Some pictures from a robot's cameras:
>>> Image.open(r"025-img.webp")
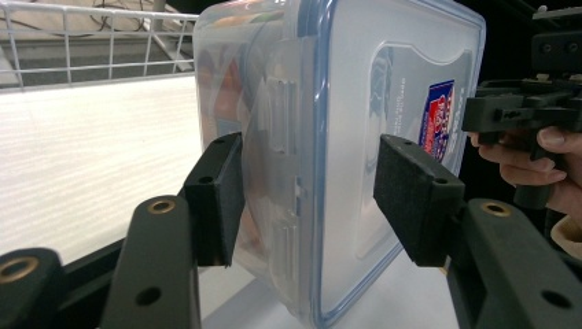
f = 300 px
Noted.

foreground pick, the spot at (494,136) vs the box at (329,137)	The box at (329,137).
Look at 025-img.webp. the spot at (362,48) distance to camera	11.0 cm.
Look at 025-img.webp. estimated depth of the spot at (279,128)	10.8 cm.
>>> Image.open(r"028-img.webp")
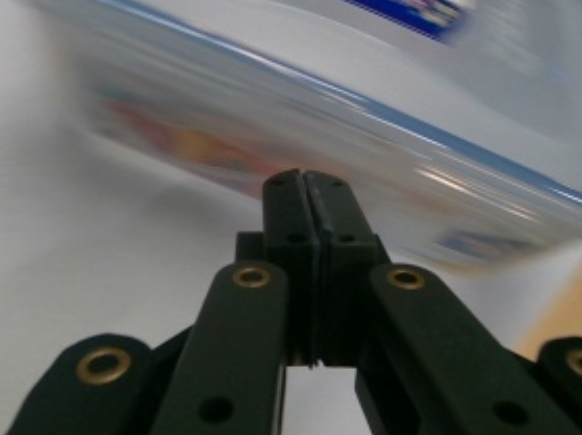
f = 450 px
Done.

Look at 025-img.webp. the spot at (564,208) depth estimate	26.1 cm.
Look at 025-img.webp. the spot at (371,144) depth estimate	14.1 cm.
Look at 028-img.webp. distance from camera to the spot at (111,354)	6.3 cm.
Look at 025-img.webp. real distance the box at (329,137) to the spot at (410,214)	3.8 cm.
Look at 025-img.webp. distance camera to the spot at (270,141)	11.4 cm.
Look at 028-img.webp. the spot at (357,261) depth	8.6 cm.
